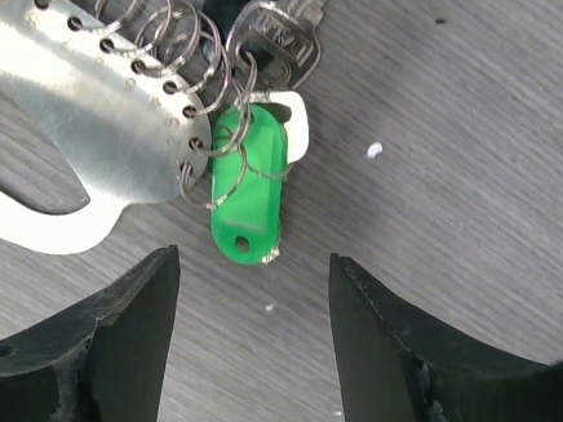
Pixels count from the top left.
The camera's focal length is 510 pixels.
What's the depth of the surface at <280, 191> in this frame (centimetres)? 15 cm
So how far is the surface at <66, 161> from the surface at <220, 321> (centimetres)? 7 cm
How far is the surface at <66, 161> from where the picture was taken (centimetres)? 15 cm
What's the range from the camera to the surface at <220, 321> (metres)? 0.17 m
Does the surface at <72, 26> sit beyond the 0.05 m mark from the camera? yes
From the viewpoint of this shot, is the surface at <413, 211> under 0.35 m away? yes
